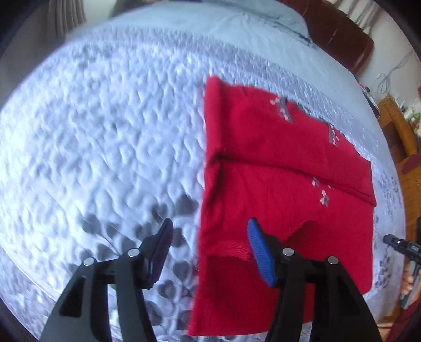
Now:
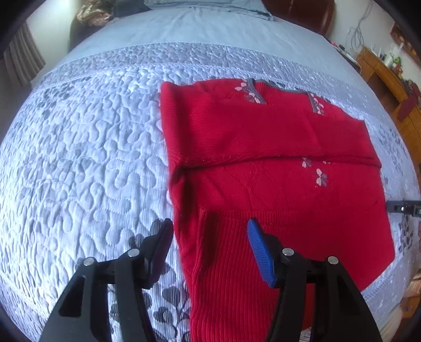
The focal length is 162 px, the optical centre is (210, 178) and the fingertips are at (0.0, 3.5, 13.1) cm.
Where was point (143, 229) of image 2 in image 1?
[168, 199]
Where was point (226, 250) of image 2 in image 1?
[240, 238]
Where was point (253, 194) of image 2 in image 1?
[271, 196]
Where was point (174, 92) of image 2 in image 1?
[219, 87]
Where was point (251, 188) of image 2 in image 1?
[270, 190]
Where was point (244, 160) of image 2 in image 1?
[268, 164]
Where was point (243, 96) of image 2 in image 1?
[275, 110]
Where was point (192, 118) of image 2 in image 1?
[232, 115]
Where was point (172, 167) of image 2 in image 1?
[211, 152]
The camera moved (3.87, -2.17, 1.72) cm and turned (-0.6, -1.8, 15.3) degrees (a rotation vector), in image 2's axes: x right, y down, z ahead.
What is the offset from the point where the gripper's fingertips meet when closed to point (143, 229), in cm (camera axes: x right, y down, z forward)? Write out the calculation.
Same point in image 1: (168, 199)
Lens distortion: too large to triangulate
Depth by eye ≈ 15.5 cm
Right of the camera ≈ -7.1 cm
Down from the camera ≈ 5.3 cm
From the fingertips = (right, down, depth) − fingertips = (-7.1, 5.3, 15.5) − (0.0, 3.5, 13.1) = (-7.1, 1.8, 2.4) cm
If I closed now, would that point be between the fingertips? no
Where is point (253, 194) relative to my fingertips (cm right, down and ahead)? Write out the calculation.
Same point in image 1: (271, 196)
Lens distortion: too large to triangulate
Depth by eye ≈ 18.2 cm
Right of the camera ≈ 5.0 cm
Down from the camera ≈ 1.9 cm
From the fingertips = (right, down, depth) − fingertips = (5.0, 1.9, 18.2) − (0.0, 3.5, 13.1) = (5.0, -1.6, 5.1) cm
If I closed now, would that point be between the fingertips? no
